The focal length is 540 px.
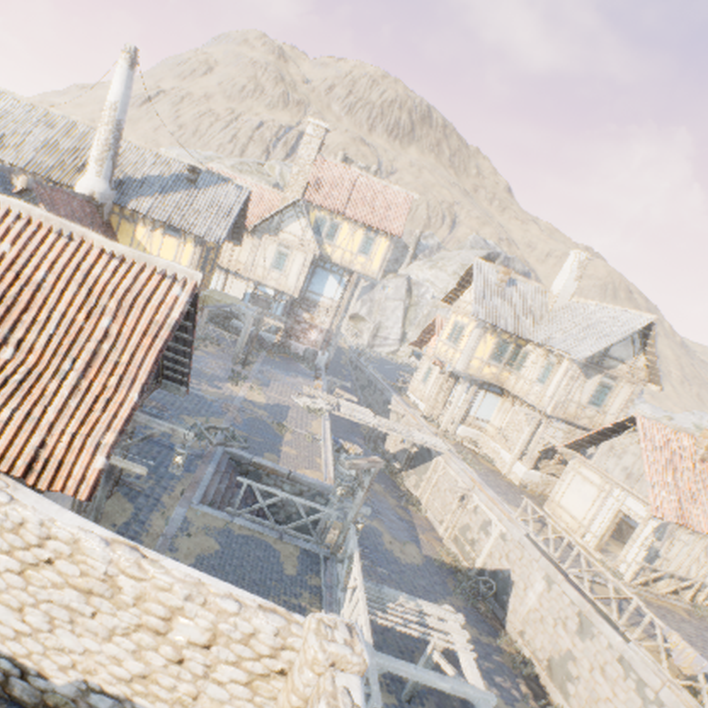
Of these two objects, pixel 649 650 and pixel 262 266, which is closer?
pixel 649 650

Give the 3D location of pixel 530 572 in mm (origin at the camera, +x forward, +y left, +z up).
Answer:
(21041, -6657, -8444)

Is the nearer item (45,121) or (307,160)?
(45,121)

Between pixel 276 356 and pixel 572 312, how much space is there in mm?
17450

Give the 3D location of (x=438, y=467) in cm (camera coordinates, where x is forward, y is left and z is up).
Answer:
(2997, -446, -626)

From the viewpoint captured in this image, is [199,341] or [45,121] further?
[199,341]

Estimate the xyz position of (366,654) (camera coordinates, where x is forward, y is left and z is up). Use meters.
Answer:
(5.87, -0.14, -3.41)

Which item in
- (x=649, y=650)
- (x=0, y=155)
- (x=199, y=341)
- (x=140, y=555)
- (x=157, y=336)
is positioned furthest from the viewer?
(x=199, y=341)

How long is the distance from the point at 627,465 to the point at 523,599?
284 inches

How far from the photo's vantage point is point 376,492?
2926 centimetres

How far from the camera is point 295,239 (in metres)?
37.1

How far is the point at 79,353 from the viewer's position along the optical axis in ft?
26.0

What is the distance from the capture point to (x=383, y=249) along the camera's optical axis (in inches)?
1489

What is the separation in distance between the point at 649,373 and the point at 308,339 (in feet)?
66.8

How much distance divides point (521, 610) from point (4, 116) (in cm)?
3201

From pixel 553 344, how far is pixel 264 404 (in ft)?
50.2

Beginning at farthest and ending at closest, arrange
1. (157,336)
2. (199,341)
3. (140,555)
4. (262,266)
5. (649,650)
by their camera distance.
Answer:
1. (262,266)
2. (199,341)
3. (649,650)
4. (157,336)
5. (140,555)

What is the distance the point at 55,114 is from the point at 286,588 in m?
26.9

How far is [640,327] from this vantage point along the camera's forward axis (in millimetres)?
27834

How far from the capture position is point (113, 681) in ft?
20.8

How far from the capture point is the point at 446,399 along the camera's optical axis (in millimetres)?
36386

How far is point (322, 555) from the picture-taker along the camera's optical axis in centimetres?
1391

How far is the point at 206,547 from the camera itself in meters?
12.1
